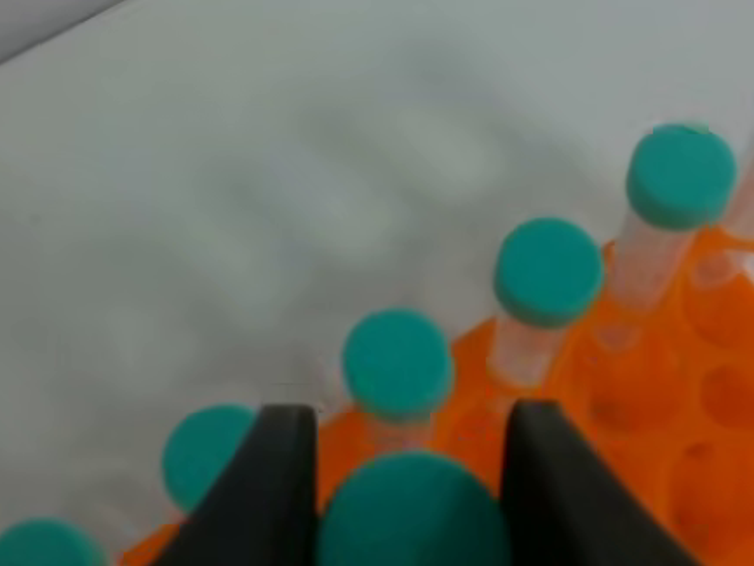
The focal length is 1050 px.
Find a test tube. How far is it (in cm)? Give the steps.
Pixel: (551, 262)
Opposite edges: (494, 275), (570, 322)
Size in pixels = sqrt((570 - 494)**2 + (322 - 275)**2) = 89 px
Real size ~ 1.8 cm
Depth = focal length * real size / size in pixels = 1050 * 1.8 / 89 = 21.2 cm
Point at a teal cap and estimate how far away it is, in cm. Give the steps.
Pixel: (411, 540)
Opposite edges: (317, 543), (509, 543)
Size in pixels = 509 - 317 = 192 px
Real size ~ 1.9 cm
Depth = focal length * real size / size in pixels = 1050 * 1.9 / 192 = 10.4 cm
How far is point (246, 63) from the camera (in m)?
0.39
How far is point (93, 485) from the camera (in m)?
0.31
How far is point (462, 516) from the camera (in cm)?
10.5
